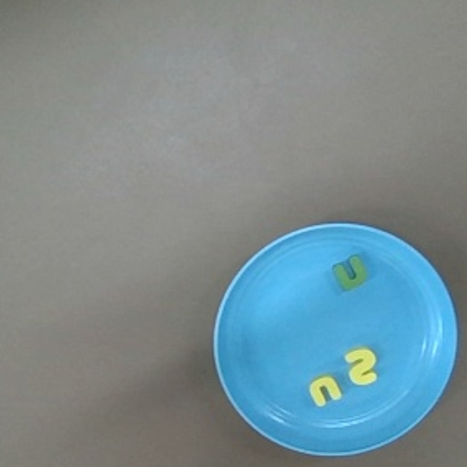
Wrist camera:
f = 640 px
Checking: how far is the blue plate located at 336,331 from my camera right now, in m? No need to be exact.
Around 0.54 meters.

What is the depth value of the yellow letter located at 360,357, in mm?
Looks like 535 millimeters.

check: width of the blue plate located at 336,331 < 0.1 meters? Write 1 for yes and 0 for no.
0

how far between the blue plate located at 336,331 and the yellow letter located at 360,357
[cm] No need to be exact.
Approximately 3 centimeters.

